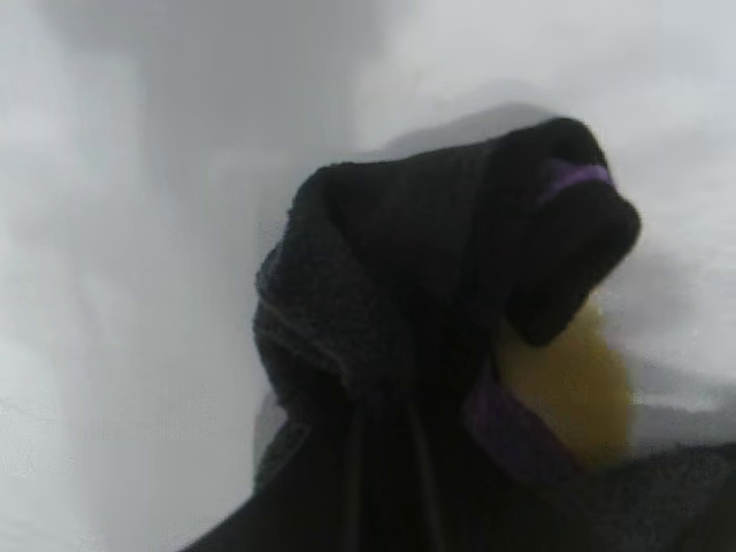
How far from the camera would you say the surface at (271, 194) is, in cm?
13.9 centimetres
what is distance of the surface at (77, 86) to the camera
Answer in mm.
149 millimetres
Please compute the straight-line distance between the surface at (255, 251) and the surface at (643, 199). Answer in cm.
8.6 centimetres
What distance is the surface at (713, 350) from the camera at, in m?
0.120 metres
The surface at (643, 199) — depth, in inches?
4.7 inches
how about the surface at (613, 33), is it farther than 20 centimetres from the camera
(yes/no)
no
